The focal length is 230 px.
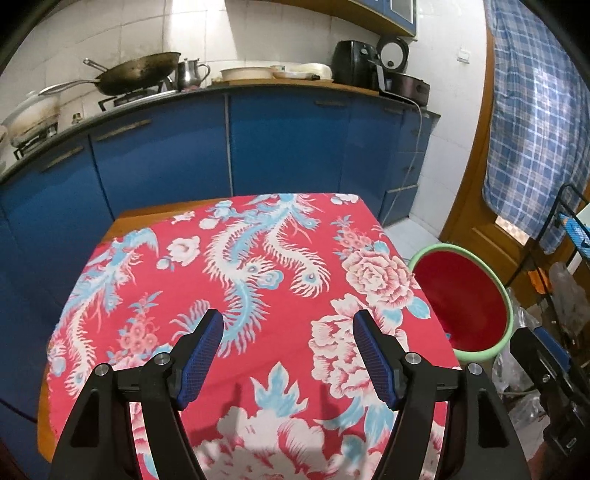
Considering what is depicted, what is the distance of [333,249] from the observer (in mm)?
355

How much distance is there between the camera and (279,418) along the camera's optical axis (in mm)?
172

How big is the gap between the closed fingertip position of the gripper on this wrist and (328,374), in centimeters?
12.5

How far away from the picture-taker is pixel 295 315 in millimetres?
263

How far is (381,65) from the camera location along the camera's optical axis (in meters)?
0.782

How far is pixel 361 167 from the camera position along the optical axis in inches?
36.95

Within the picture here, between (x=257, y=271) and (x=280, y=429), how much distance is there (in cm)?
20.7

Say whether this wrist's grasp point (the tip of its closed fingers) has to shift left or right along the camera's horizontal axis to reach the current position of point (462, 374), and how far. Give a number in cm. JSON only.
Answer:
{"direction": "right", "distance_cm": 6.9}

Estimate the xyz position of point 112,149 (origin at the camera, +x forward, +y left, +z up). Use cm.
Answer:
(39.7, 44.7, 25.9)

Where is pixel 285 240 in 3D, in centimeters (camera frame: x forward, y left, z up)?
(36.7, 0.8, 1.9)

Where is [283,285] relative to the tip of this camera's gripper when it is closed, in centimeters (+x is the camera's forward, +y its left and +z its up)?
(16.8, 0.9, -0.8)

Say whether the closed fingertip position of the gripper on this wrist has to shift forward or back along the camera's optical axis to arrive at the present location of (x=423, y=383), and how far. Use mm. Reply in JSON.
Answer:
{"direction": "back", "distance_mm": 72}

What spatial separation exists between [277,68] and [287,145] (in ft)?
1.878

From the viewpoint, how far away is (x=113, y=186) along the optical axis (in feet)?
1.484

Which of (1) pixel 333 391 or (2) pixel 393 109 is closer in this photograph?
(1) pixel 333 391

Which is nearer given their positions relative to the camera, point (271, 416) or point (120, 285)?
point (271, 416)

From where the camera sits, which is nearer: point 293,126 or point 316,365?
point 316,365

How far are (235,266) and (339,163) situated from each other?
71.1 centimetres

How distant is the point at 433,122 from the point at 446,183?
395 millimetres

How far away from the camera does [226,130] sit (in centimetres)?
55.7

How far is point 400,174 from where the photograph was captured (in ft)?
3.742

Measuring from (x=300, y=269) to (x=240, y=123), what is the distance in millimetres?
484

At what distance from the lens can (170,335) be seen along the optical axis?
0.759ft

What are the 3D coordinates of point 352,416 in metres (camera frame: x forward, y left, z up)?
(0.171, -0.060, -0.157)

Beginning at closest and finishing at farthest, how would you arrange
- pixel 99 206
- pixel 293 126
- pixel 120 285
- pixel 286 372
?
pixel 286 372 → pixel 120 285 → pixel 99 206 → pixel 293 126

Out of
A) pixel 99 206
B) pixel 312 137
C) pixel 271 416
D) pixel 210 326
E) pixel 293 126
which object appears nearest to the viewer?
pixel 210 326

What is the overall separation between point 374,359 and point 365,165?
3.333 feet
